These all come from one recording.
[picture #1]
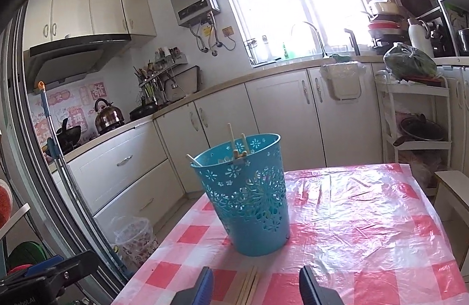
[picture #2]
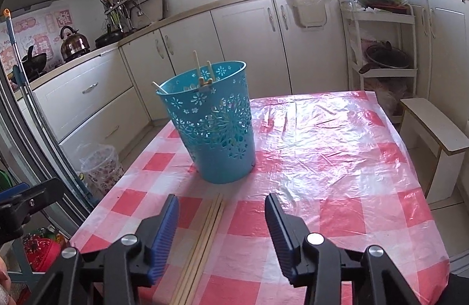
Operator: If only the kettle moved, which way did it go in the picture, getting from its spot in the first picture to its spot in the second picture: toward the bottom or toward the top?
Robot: toward the top
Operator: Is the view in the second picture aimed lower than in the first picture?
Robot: yes
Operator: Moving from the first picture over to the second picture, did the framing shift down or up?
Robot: down
